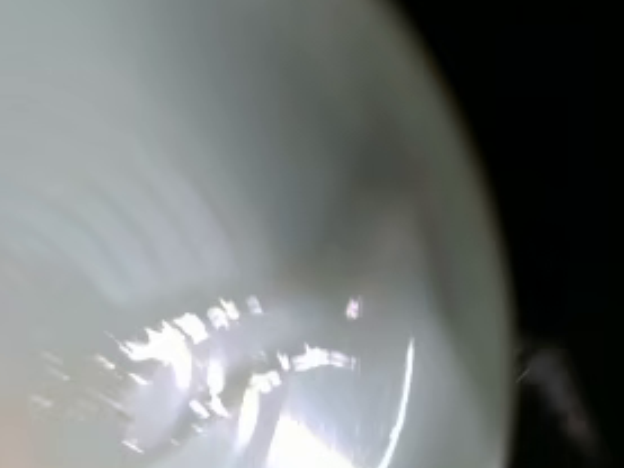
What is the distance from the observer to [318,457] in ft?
0.429

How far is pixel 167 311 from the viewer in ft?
0.429

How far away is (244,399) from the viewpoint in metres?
0.131

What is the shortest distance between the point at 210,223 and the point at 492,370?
0.054 meters

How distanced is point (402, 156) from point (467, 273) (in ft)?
0.072

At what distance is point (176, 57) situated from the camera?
0.119 meters

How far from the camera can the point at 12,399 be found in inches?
5.48

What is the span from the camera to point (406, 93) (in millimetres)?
115

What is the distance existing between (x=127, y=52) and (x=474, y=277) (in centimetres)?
6.7

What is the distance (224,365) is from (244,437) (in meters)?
0.014

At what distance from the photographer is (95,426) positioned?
0.452ft

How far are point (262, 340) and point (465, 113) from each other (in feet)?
0.168

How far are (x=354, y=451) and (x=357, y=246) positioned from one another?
0.038 meters

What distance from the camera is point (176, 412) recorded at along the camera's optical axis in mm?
134

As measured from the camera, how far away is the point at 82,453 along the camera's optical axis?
0.457ft

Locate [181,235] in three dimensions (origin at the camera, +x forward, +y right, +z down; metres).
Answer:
(0.127, -0.023, 0.000)

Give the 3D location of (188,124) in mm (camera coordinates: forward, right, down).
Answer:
(121, -21, -18)

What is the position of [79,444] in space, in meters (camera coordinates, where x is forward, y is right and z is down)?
(0.139, -0.046, 0.041)
